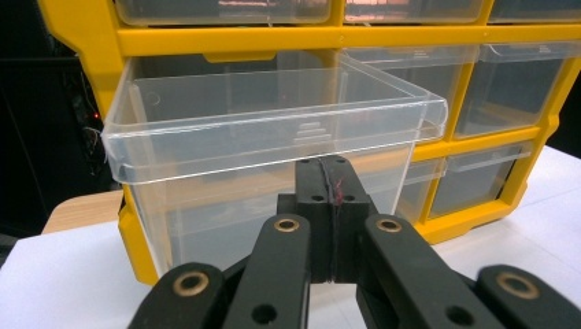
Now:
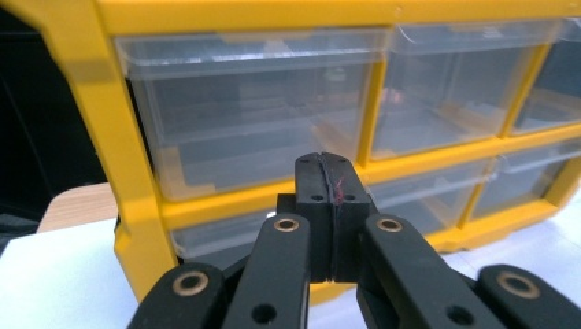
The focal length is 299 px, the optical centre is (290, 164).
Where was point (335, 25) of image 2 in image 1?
[293, 49]
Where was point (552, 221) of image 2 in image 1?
[508, 219]
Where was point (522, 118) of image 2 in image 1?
[464, 125]
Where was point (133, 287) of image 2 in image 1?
[133, 262]
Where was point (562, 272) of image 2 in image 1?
[513, 261]
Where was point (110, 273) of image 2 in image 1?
[108, 267]
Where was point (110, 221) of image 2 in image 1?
[109, 223]
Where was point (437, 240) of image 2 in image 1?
hidden
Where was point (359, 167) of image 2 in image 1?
hidden
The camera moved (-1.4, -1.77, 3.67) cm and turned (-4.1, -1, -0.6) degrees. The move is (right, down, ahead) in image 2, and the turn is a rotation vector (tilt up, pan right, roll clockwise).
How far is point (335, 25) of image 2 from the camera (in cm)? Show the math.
Same point in image 1: (293, 49)
Lens distortion: small
Corrected for the turn = (293, 49) rotated by (4.1, 1, 0.6) degrees = (300, 24)
Shift in x = 300 - 335 = -35 px
Pixels from centre = 300 - 290 = 10 px
Depth = (focal length · move right - pixels from centre · move ahead) / shift = (299 · (-1.4) - 10 · 3.67) / (-35) = (-418.6 - 36.7) / (-35) = -455.3 / (-35) = 13.0 cm
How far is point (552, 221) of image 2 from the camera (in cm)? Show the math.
Same point in image 1: (508, 219)
Lens distortion: small
Corrected for the turn = (508, 219) rotated by (4.1, 1, 0.6) degrees = (513, 200)
Shift in x = 513 - 552 = -39 px
Pixels from centre = 513 - 290 = 223 px
Depth = (focal length · move right - pixels from centre · move ahead) / shift = (299 · (-1.4) - 223 · 3.67) / (-39) = (-418.6 - 818.41) / (-39) = -1237.01 / (-39) = 31.7 cm
